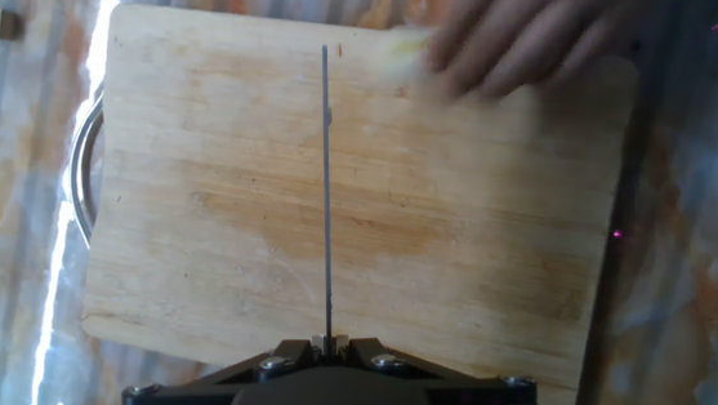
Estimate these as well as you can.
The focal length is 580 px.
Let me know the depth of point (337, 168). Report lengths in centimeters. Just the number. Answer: 36.9
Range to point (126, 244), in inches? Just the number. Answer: 15.8
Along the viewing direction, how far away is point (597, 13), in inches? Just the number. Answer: 10.1
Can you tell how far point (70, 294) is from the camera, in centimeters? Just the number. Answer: 43.2
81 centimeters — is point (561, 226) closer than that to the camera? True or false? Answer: true
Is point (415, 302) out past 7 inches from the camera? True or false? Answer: true
